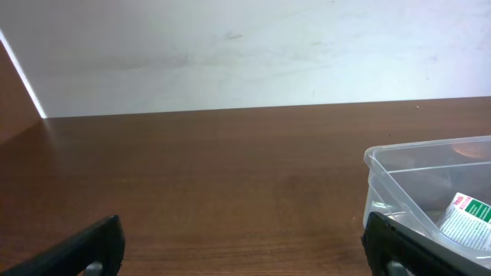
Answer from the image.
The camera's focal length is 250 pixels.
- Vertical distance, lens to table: 24.8 cm.
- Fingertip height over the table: 17.1 cm.
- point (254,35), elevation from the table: 17.1 cm.
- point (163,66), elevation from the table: 11.5 cm.
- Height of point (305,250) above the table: 0.0 cm.
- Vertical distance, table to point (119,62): 13.0 cm.
